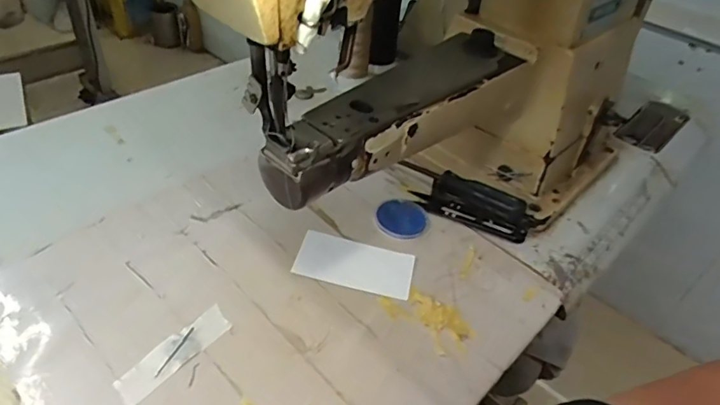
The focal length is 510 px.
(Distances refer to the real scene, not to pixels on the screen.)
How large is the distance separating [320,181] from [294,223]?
14.6cm

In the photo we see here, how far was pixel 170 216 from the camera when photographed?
1.452ft

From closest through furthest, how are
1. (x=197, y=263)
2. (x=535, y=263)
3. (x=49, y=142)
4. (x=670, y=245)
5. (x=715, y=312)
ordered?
(x=197, y=263) < (x=535, y=263) < (x=49, y=142) < (x=670, y=245) < (x=715, y=312)

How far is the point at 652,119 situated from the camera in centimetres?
69.4

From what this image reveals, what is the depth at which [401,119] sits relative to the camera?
0.346 m

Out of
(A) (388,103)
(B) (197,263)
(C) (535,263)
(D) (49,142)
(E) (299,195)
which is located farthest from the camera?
(D) (49,142)

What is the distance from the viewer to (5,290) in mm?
374

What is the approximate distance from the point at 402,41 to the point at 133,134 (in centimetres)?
37.6

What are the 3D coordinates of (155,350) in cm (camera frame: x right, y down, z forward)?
(-14.2, 10.3, 35.2)

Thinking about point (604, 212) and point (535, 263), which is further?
point (604, 212)

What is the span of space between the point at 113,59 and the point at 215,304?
137.4 cm

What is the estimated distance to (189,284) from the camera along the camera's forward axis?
15.63 inches

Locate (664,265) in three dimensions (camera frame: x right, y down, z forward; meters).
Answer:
(0.715, 0.147, 1.186)

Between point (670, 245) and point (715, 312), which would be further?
point (715, 312)

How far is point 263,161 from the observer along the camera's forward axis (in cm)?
32.1

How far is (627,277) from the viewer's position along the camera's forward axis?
48.61 inches

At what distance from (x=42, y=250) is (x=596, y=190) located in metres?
0.535

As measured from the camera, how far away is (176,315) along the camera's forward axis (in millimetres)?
375

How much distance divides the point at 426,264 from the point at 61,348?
0.284 meters

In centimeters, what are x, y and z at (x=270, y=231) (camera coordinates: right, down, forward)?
(-8.0, 2.6, 44.7)

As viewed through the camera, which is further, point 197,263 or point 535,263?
point 535,263

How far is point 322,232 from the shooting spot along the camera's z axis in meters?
0.455

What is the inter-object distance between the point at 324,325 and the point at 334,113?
162mm
